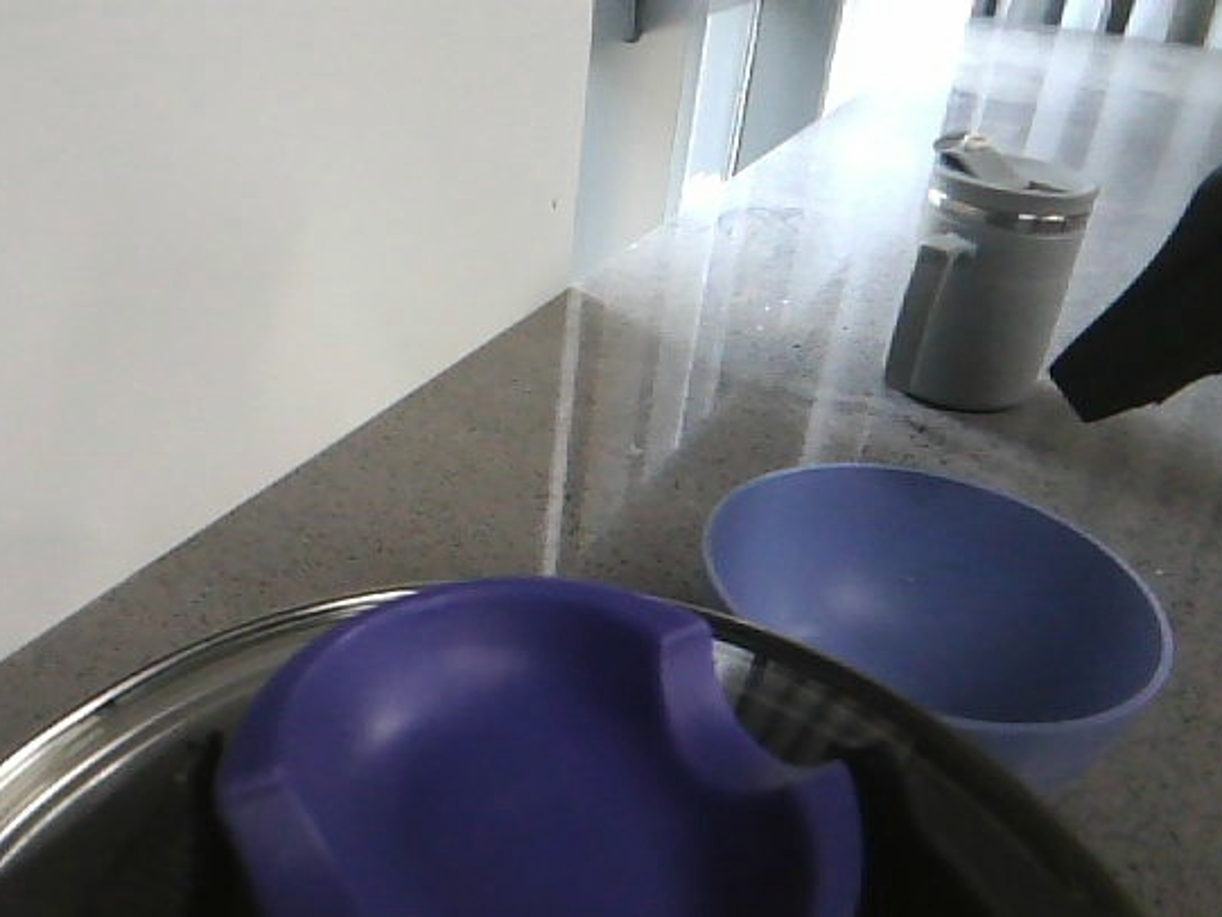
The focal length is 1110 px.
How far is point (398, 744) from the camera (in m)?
0.116
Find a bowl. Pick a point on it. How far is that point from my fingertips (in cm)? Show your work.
Where the fingertips would meet: at (528, 813), depth ≈ 11.6 cm
Bowl: at (527, 859), depth ≈ 10.9 cm
Forward = object depth − fingertip depth = 10.9 − 11.6 = -0.7 cm
Right of the fingertips ≈ 0.0 cm
Down from the fingertips ≈ 0.2 cm
Total distance = √(forward² + right² + down²) = √((-0.7)² + 0.0² + 0.2²) = 0.7 cm
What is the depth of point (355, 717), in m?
0.116
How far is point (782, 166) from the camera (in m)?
1.081
